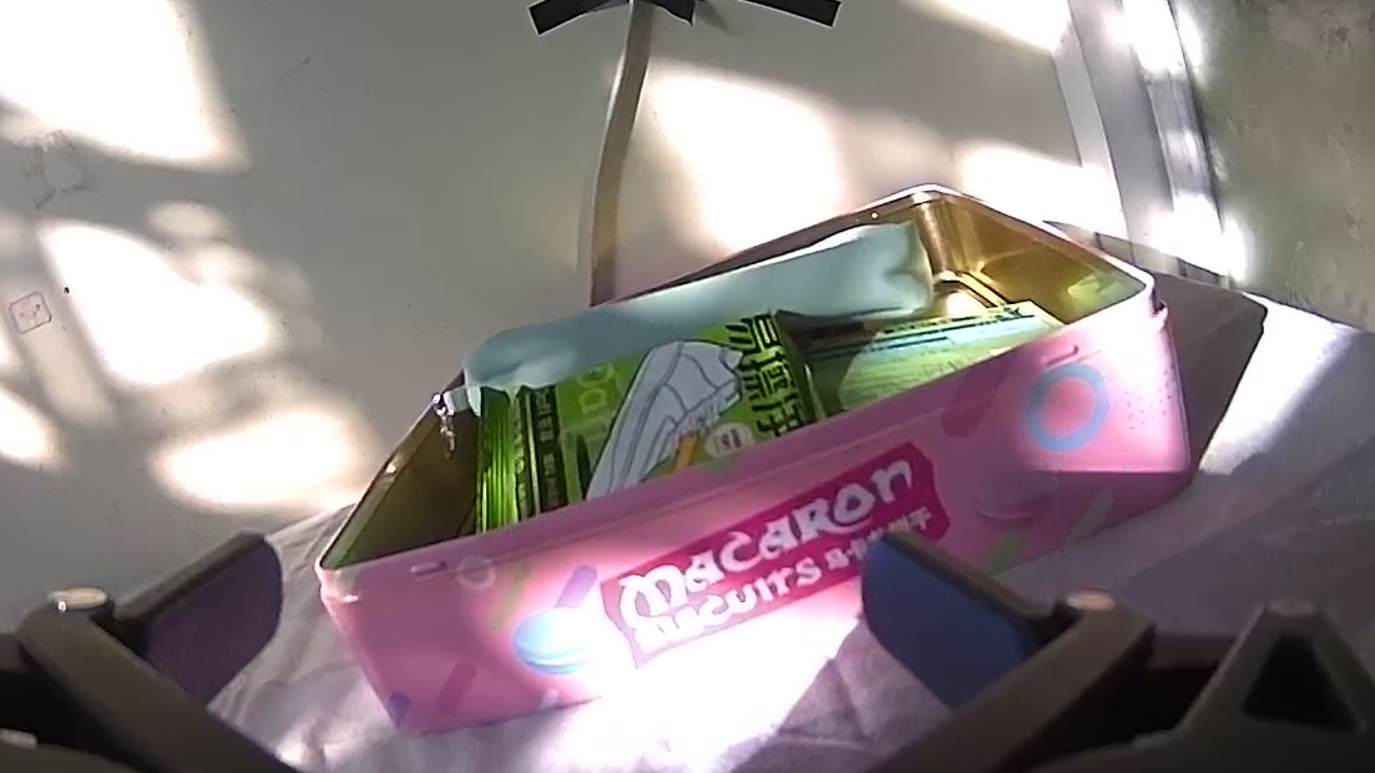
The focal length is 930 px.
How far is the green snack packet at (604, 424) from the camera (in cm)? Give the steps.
Real span ≈ 13.2 cm
Edges: (479, 462), (803, 364)
Apparent span = √((803 − 479)² + (462 − 364)²) = 338 px
Distance from the camera = focal length × real span ÷ apparent span = 930 × 13.2 ÷ 338 = 36.3 cm
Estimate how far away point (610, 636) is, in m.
0.289
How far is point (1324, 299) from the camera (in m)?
0.444
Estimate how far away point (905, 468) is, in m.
0.265
